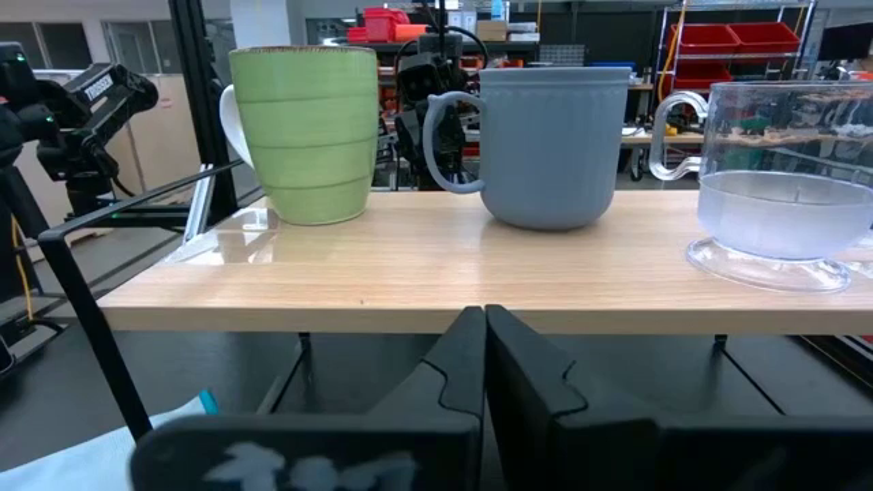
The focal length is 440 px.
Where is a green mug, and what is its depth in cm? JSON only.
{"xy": [298, 107], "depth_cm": 25.2}
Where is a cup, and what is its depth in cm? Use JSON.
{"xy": [783, 168], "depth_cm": 18.3}
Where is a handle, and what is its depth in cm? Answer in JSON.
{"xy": [478, 186], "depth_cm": 27.4}
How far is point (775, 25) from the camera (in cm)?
338.9
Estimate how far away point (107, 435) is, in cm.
31.2
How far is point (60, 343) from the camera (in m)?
0.440
